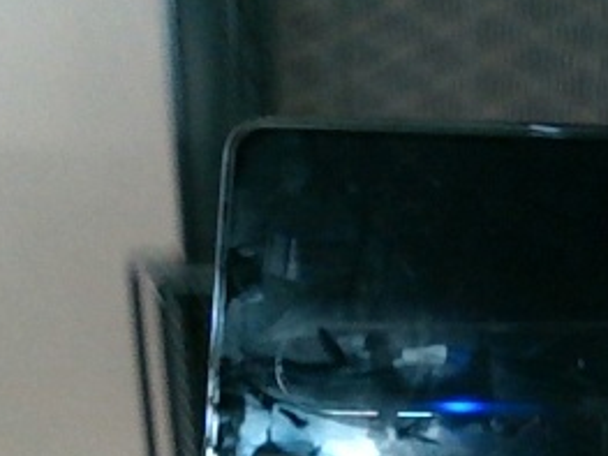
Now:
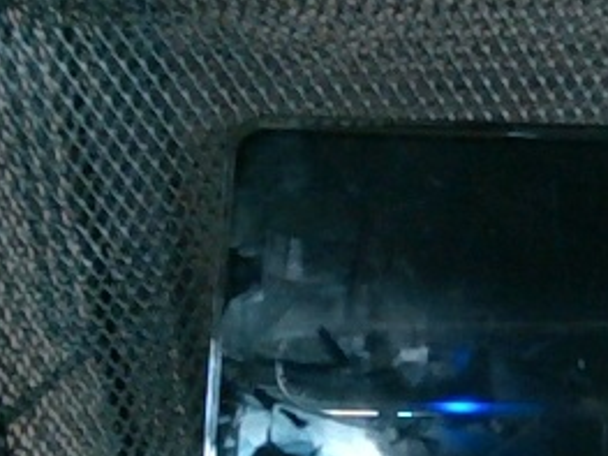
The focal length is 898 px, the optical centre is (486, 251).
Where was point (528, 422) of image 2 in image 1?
moved
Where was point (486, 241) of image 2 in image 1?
moved
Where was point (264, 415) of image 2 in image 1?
moved
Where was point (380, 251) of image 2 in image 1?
moved
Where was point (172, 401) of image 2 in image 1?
out of view
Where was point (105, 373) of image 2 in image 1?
out of view
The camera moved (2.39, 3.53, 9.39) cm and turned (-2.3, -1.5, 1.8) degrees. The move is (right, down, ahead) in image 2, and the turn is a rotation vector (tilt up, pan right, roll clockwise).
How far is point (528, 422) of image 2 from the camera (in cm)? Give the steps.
Match in image 1: it moved, so can't triangulate
Estimated depth: about 13.7 cm
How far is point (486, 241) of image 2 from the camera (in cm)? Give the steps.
Match in image 1: it moved, so can't triangulate
Estimated depth: about 13.8 cm
